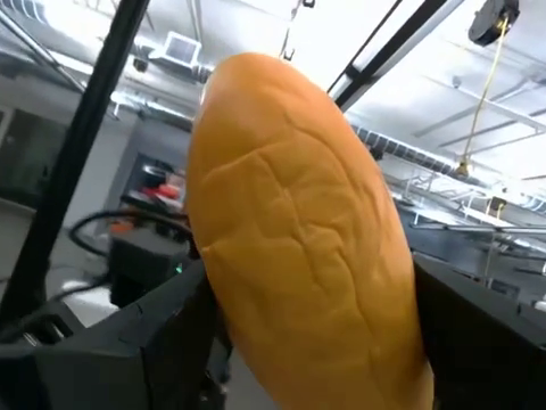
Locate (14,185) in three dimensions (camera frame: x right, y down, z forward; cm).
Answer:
(-337.9, -26.1, 477.6)

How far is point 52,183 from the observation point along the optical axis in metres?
0.618

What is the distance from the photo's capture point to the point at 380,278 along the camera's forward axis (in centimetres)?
8.3

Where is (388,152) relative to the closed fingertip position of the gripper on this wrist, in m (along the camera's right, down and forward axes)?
(1.416, -0.674, 4.431)

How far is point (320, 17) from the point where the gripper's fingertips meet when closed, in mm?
3257

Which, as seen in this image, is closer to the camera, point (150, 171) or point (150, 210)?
point (150, 210)

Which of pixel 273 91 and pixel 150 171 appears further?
pixel 150 171

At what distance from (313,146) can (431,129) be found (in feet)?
14.683

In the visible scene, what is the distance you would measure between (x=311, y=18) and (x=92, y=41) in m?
2.643

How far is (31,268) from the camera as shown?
1.996 feet

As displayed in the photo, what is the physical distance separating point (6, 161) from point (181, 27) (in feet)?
9.685

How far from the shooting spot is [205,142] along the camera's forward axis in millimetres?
87

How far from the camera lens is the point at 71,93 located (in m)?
4.914

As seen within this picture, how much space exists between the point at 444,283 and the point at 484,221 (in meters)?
5.533

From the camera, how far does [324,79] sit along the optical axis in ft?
12.285

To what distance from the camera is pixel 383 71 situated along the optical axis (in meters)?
1.979

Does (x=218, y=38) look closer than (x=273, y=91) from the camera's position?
No

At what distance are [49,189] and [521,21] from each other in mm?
2922

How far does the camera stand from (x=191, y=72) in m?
4.044

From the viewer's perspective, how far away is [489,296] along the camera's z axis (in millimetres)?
75

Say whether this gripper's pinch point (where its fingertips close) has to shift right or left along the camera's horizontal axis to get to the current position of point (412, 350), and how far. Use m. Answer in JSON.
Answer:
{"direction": "right", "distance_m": 0.022}

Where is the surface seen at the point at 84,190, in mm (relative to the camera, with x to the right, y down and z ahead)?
(-2507, -190, 4889)

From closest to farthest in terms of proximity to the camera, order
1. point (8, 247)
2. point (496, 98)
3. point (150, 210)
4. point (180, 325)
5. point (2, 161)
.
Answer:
point (180, 325) < point (150, 210) < point (496, 98) < point (8, 247) < point (2, 161)

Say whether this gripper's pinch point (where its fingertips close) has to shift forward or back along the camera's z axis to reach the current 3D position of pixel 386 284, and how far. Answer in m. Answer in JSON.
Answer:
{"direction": "back", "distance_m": 0.026}

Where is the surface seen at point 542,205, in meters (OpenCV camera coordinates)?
(3.264, 0.006, 4.405)

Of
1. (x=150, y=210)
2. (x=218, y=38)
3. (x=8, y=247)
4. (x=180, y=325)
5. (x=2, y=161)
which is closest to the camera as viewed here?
(x=180, y=325)

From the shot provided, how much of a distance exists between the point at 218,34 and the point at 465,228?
393.0 centimetres
